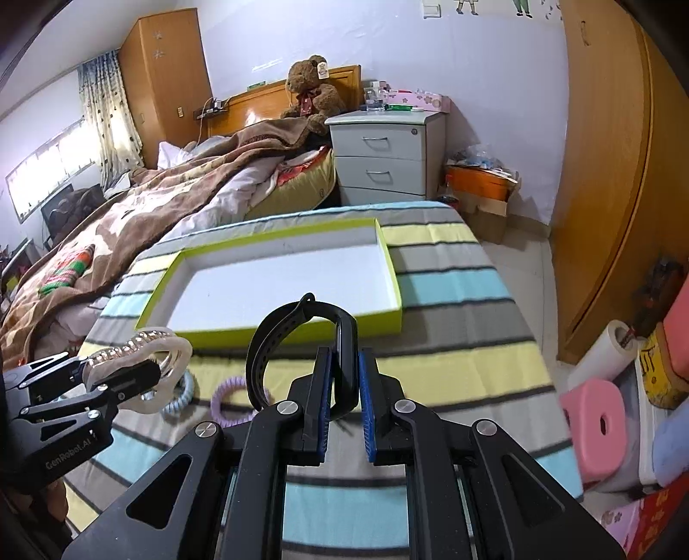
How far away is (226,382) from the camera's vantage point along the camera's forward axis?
0.657 feet

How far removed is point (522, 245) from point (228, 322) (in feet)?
4.320

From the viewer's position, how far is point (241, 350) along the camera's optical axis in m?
0.231

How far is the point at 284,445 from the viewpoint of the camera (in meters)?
0.062

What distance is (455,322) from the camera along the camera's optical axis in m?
0.224

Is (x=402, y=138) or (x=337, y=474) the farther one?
(x=402, y=138)

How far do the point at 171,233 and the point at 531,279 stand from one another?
1.289 metres

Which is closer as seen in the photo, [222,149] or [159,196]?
[159,196]

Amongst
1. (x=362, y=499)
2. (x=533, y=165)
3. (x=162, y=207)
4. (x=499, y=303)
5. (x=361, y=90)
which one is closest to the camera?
(x=362, y=499)

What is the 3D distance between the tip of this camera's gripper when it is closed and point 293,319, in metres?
0.033

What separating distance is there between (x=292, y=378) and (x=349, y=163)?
980mm

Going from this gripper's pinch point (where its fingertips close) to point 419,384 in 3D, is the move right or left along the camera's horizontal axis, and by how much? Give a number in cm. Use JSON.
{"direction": "right", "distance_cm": 5.8}

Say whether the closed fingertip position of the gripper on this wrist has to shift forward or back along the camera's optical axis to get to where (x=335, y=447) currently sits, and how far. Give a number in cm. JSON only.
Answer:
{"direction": "forward", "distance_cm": 3.1}

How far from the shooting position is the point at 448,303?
24.3 cm

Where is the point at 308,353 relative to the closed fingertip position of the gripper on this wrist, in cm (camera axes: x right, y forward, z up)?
(-3.0, 9.3, -1.9)

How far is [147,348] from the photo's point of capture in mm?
136

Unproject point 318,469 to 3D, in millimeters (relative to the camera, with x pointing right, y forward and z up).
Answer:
(-17, 149, -122)

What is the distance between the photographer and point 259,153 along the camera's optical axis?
0.842 metres

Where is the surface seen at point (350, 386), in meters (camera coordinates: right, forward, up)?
(0.003, 0.107, -0.041)

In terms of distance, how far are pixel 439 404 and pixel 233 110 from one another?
2.169 metres

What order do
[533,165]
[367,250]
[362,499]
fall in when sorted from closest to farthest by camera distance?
[362,499] → [367,250] → [533,165]

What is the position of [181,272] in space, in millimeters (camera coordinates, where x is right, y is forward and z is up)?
(-225, 322, 24)

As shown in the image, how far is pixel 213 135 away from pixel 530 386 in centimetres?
245.2

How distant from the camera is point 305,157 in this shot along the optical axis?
1011 mm

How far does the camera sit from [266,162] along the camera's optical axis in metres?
0.884

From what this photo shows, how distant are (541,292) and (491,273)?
2.844 feet

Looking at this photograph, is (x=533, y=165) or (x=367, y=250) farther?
(x=533, y=165)
